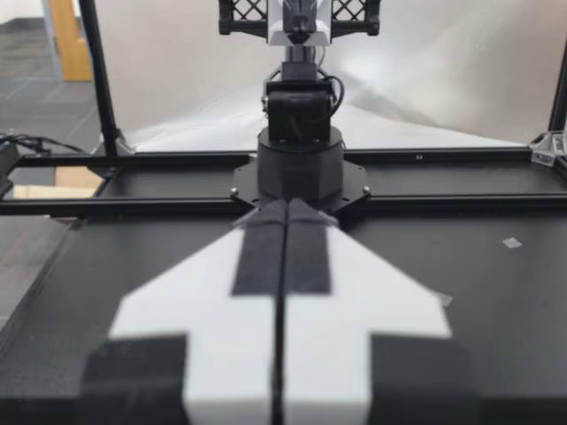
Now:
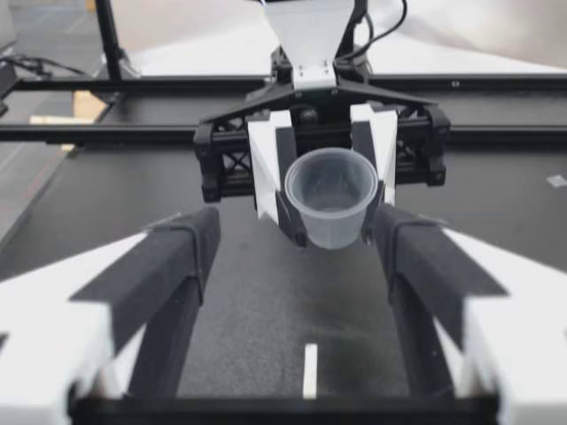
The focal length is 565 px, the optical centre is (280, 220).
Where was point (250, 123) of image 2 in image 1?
moved
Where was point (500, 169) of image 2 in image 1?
[460, 233]
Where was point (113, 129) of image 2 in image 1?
[114, 202]
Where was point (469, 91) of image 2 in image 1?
[432, 164]
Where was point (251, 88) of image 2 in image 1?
[238, 163]
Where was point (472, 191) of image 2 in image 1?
[437, 254]
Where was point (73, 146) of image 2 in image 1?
[75, 219]
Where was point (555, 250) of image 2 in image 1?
[510, 303]
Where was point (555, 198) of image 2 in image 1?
[509, 258]
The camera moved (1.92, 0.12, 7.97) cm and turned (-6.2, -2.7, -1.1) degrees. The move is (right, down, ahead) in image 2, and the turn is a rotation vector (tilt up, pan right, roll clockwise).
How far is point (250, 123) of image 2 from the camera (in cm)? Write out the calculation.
Same point in image 1: it moved, so can't triangulate
Depth by eye ≈ 32.2 cm
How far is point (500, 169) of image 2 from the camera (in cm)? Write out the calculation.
Same point in image 1: (460, 233)
Lens distortion: small
With the camera's turn undone = (460, 233) rotated by (6.2, 2.7, 1.1) degrees = (491, 175)
Parallax in x = 491 - 500 = -9 px, too small to triangulate
Depth by eye ≈ 68.3 cm
